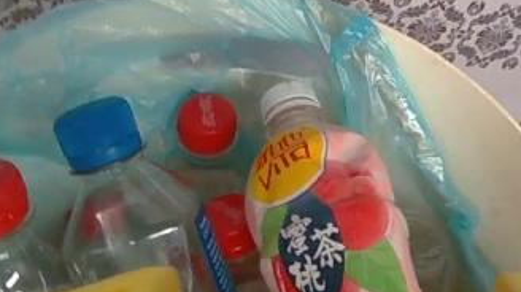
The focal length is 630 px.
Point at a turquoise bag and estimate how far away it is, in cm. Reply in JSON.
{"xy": [42, 69], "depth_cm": 24.0}
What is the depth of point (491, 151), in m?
0.298
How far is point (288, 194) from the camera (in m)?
0.253
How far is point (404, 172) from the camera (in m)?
0.307
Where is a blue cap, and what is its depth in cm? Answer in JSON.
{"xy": [97, 132], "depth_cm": 24.6}
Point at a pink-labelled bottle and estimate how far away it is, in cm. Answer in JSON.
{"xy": [343, 291], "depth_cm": 23.0}
